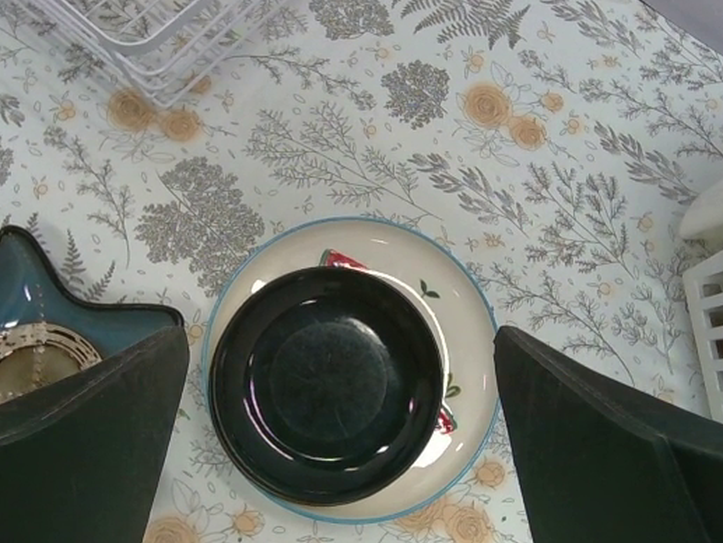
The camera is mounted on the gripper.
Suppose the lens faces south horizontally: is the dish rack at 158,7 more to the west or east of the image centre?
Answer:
east
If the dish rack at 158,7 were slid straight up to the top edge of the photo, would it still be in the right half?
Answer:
no
